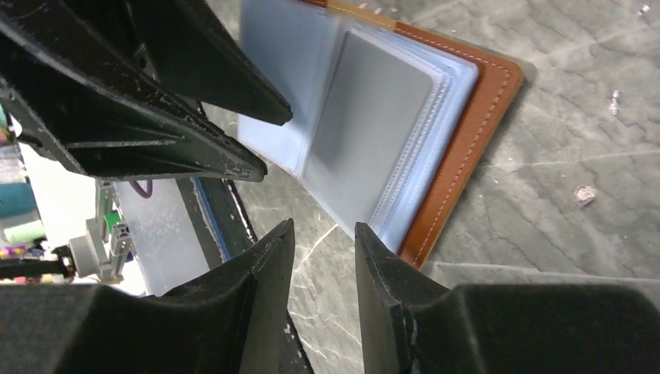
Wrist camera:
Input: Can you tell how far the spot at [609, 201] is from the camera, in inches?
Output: 4.1 inches
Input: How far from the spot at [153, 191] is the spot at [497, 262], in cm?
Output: 47.7 centimetres
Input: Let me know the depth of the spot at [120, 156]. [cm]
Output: 15.8 centimetres
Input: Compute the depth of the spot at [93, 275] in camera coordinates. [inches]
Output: 36.0 inches
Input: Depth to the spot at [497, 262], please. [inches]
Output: 5.3 inches
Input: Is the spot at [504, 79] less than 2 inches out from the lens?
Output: no
